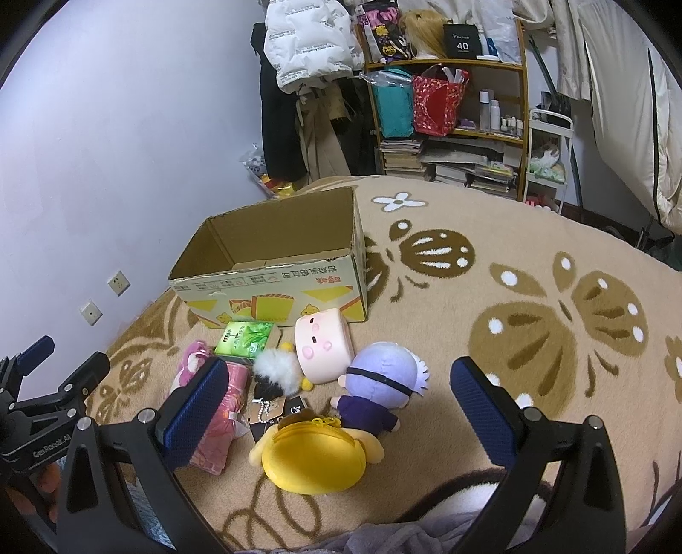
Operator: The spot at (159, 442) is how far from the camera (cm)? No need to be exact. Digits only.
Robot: 5
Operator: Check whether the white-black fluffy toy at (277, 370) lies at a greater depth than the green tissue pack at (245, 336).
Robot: no
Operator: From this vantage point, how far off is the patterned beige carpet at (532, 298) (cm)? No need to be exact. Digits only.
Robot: 28
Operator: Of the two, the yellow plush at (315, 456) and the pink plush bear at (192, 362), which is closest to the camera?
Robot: yellow plush
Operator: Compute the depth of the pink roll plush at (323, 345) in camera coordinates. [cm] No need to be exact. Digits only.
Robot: 25
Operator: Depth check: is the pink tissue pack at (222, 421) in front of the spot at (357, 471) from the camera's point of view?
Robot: no
